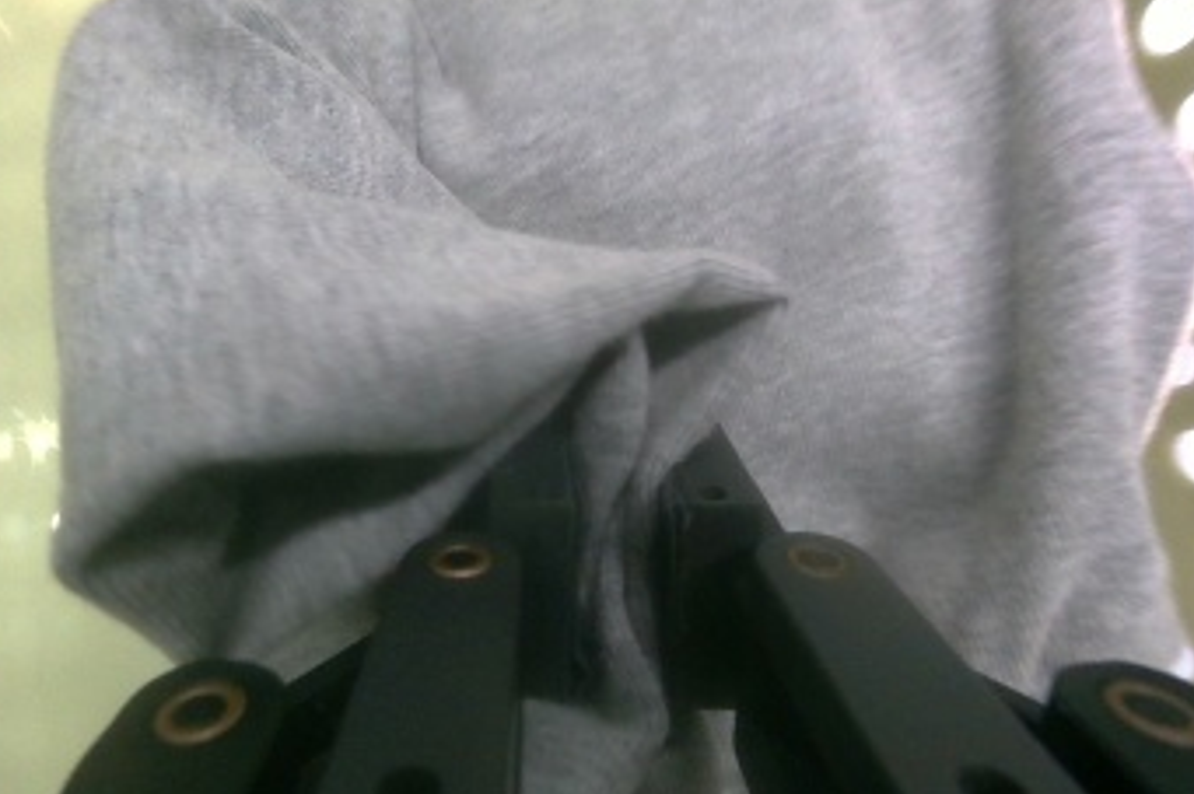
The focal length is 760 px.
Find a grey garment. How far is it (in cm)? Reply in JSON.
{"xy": [786, 208], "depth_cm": 8.7}
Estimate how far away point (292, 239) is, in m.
0.084
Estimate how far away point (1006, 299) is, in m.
0.085
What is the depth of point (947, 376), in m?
0.086
